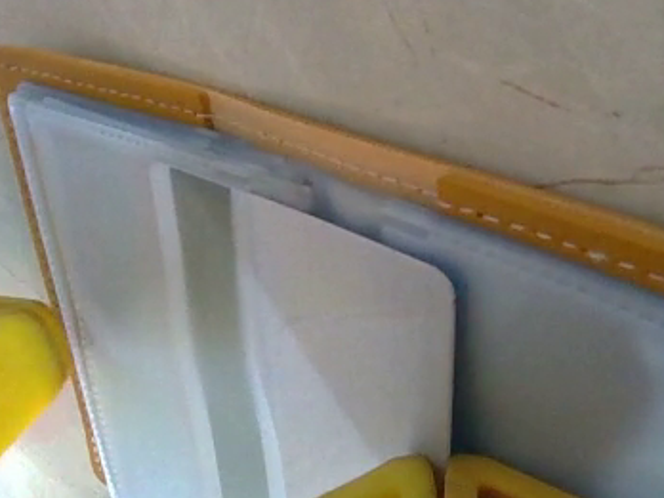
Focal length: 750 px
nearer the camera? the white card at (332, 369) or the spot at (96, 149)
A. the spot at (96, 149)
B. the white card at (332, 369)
B. the white card at (332, 369)
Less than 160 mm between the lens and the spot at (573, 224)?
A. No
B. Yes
B. Yes
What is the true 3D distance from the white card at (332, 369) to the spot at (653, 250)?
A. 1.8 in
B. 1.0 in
A. 1.8 in
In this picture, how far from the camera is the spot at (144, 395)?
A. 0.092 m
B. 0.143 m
B. 0.143 m
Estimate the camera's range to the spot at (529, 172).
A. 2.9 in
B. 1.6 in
A. 2.9 in
